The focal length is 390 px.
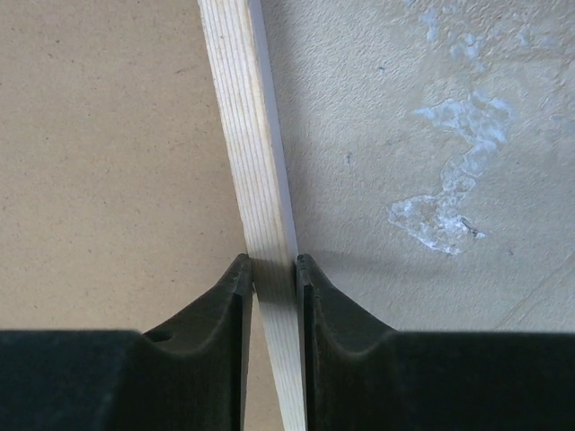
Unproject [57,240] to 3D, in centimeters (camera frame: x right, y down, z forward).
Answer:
(-9.7, 1.0, 16.1)

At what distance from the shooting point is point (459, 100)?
0.429ft

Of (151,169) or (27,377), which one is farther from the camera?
(151,169)

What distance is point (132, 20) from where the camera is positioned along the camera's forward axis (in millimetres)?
128

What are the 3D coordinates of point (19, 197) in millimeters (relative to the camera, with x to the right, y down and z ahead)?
(-110, -7, 156)

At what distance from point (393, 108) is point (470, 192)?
4.2 centimetres

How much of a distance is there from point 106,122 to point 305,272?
3.58 inches

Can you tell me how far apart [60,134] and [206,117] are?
0.189 ft

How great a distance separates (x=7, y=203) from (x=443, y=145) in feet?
0.565

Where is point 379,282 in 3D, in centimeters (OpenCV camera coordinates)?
(3.7, 2.7, 15.9)

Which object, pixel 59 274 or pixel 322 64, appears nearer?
pixel 322 64

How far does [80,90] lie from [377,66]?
104 mm

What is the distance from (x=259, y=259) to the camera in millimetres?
142

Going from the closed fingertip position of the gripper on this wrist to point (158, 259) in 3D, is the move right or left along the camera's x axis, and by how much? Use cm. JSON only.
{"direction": "left", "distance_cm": 4.9}

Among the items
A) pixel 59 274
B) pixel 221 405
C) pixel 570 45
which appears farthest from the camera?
pixel 59 274

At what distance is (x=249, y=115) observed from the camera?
12.4cm

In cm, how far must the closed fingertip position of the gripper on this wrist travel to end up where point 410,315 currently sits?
6.3

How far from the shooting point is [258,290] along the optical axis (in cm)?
14.7

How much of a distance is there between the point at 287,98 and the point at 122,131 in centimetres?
6.2

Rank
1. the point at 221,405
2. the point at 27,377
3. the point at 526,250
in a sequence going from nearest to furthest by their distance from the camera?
the point at 27,377 < the point at 221,405 < the point at 526,250

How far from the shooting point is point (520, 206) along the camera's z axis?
0.464ft

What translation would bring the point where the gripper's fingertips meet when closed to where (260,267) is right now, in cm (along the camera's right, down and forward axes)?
(-0.5, 0.1, -0.6)

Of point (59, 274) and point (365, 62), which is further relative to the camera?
point (59, 274)

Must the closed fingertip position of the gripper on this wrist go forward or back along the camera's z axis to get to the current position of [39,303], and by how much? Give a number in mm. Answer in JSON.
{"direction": "forward", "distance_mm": 27}

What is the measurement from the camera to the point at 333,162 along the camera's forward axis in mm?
142

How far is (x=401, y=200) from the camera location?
0.476ft

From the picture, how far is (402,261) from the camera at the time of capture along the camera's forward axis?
155 mm
